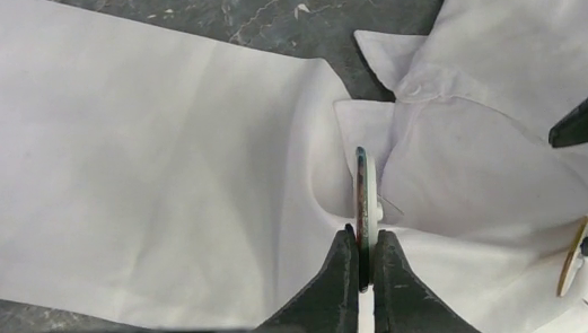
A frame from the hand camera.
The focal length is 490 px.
The point at [436, 305] — depth, in cm? Leave out the unit. 9
For my depth test, please say which of the point at [535, 213] and the point at [340, 274] is the farther object. point at [535, 213]
is the point at [99, 71] more distant from the lens than the point at [586, 228] Yes.
i need the depth for the point at [578, 235]
Report lengths in cm. Leave out the unit. 22
